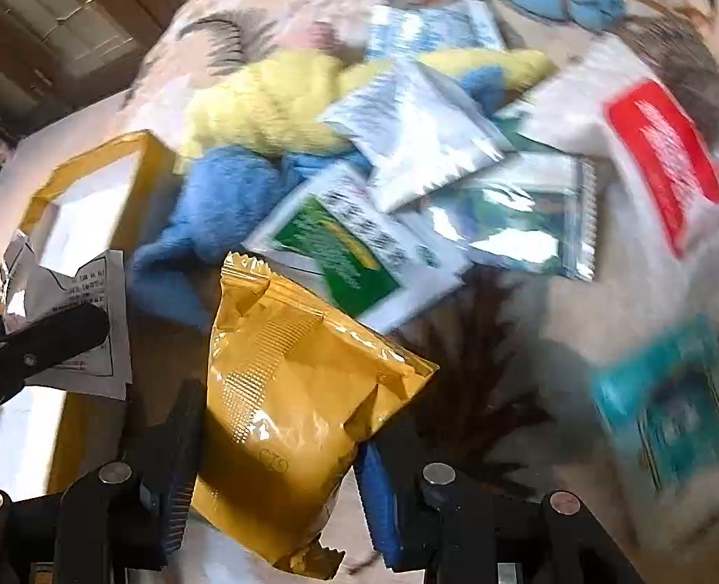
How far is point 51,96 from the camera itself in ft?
5.07

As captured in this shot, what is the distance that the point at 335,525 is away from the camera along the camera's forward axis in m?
0.16

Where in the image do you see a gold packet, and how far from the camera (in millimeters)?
(301, 413), 92 millimeters

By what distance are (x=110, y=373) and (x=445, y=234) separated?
15.4cm

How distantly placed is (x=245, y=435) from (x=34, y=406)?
0.27 m

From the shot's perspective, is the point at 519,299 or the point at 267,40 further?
the point at 267,40

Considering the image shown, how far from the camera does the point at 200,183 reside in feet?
0.66

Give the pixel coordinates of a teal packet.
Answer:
[667, 413]

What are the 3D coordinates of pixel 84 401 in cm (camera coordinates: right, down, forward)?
(-13.7, 5.8, 18.4)

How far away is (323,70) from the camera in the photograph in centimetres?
19.3

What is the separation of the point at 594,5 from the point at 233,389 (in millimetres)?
272

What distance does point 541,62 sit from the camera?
0.626 feet

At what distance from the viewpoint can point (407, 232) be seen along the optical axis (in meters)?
0.18

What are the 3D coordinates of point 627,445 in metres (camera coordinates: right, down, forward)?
(0.105, 0.056, 0.135)

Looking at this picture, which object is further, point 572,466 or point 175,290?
point 175,290

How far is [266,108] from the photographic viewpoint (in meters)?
0.20

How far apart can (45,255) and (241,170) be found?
0.25 metres

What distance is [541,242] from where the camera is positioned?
0.16 metres

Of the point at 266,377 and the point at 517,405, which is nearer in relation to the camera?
the point at 266,377
